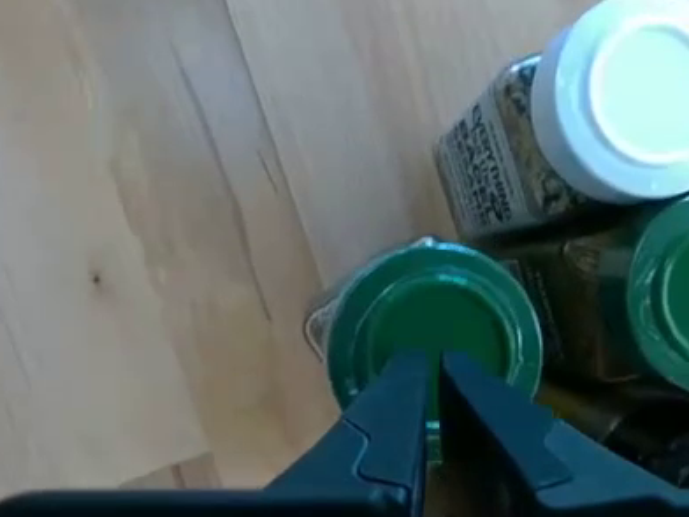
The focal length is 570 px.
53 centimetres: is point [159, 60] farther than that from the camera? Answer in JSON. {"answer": false}
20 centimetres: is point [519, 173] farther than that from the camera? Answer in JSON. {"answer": false}
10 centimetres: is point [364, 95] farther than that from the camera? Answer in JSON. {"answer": true}
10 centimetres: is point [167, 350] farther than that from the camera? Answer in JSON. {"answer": true}
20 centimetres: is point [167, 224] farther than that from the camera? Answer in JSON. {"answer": true}
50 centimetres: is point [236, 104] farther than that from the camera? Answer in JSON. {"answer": false}
